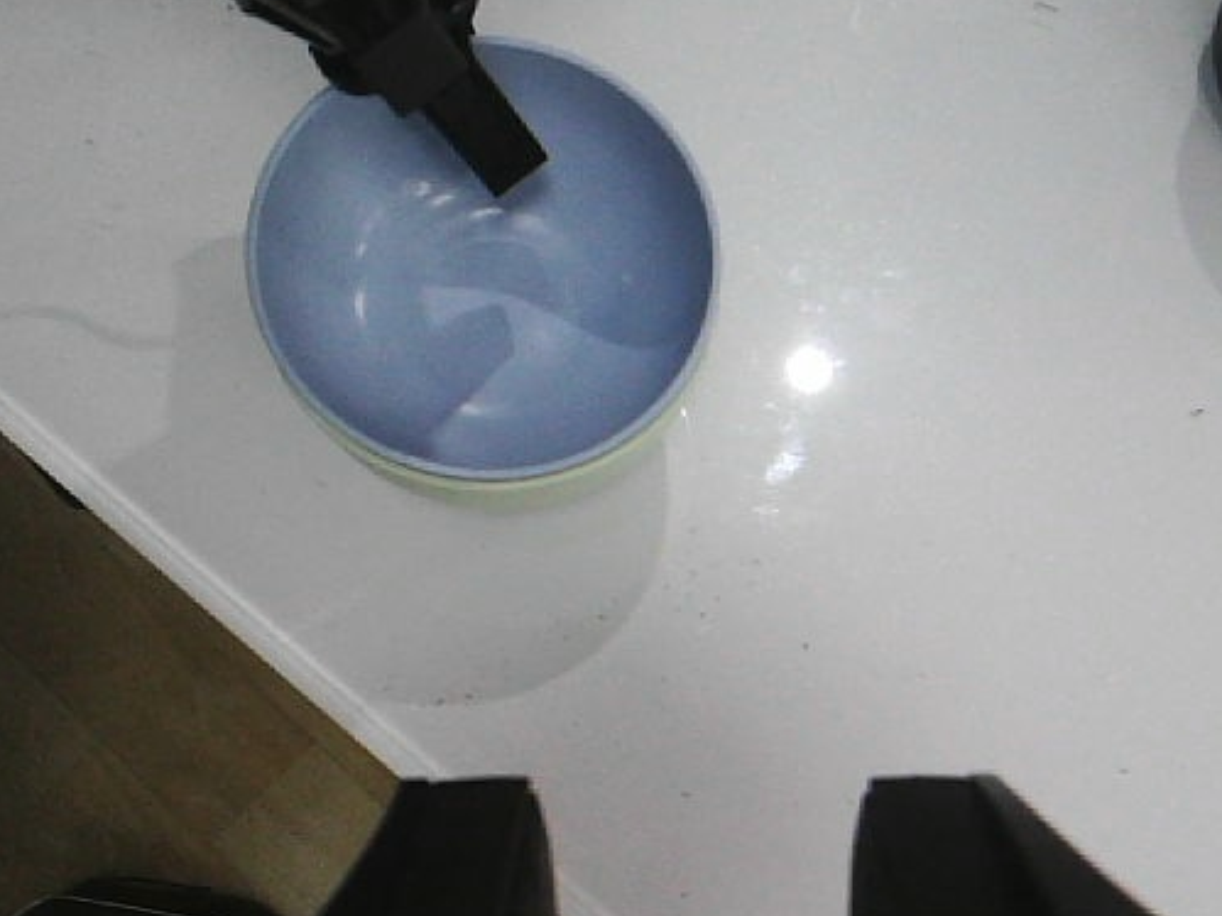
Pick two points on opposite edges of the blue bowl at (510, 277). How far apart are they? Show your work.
Physical size ≈ 13.2 cm
Edges: (268, 337), (701, 197)
Size in the image = sqrt((701 - 268)^2 + (337 - 197)^2) = 455 px
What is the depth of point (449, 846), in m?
0.097
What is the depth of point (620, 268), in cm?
39.6
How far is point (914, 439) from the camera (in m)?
0.416
